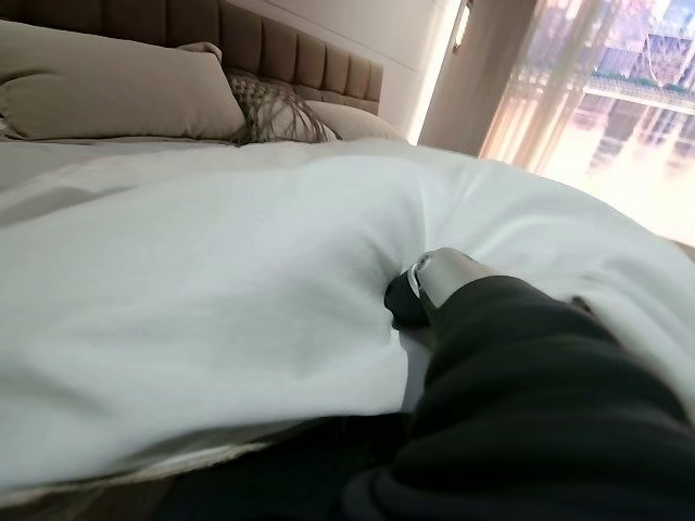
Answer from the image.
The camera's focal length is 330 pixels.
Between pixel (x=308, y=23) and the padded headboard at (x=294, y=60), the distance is 0.306 metres.
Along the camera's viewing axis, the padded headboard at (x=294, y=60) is 1.453 metres out.
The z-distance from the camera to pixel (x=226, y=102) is 1.012 metres.
